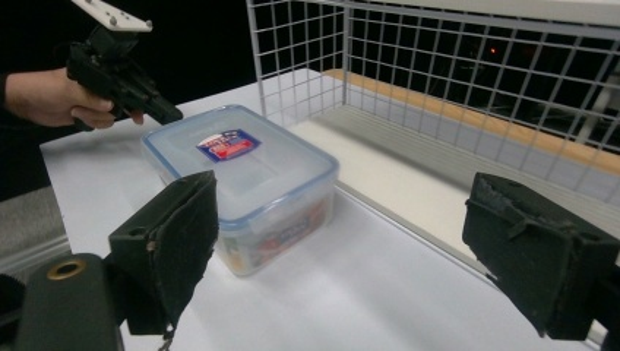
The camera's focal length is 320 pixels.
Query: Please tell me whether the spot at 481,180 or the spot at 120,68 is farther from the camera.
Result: the spot at 120,68
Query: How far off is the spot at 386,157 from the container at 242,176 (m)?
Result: ~0.191 metres
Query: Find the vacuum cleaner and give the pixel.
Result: not visible
